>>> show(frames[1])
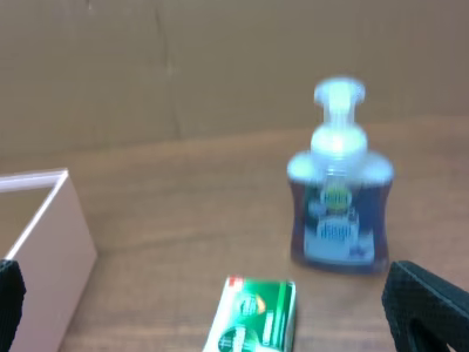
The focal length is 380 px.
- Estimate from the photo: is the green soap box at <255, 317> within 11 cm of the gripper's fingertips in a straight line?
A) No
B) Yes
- A
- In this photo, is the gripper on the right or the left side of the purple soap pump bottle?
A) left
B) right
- A
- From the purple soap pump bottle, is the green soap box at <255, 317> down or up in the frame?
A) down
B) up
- A
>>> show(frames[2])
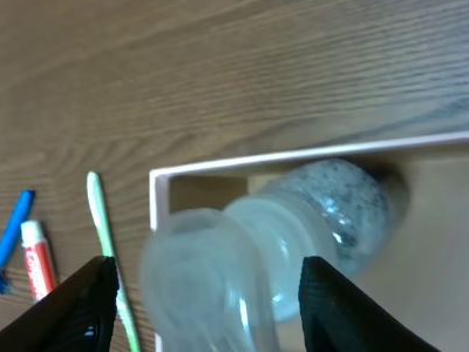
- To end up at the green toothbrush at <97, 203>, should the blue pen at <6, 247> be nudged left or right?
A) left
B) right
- B
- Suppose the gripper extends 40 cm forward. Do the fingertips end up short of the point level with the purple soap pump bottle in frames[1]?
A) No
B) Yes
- A
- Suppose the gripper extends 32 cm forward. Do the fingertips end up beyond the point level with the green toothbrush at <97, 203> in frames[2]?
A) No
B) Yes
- B
